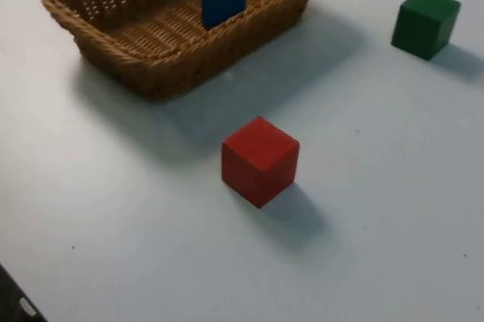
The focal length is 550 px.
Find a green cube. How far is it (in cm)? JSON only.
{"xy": [427, 22], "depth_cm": 59.8}
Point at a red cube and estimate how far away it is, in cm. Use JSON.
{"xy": [259, 161], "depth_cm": 46.4}
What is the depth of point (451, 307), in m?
0.436
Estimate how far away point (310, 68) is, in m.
0.622
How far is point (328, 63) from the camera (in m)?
0.626
